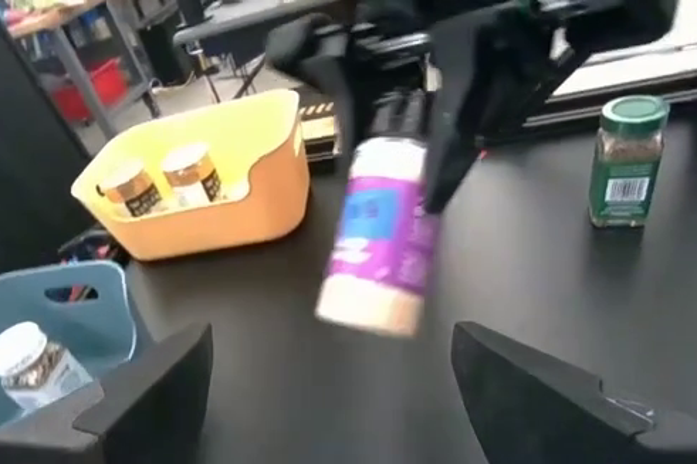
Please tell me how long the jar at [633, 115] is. I'd say 11.1 cm.
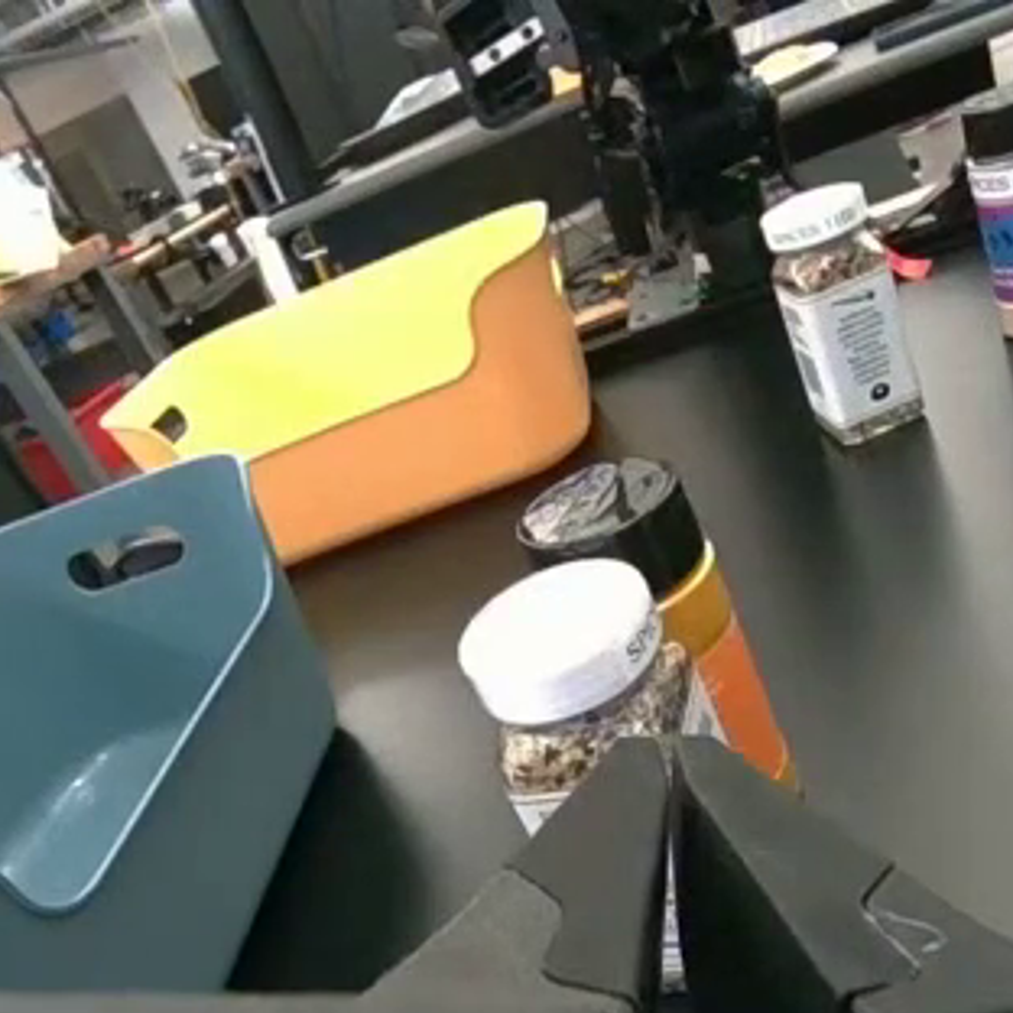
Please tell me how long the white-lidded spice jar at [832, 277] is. I'd say 11.1 cm.
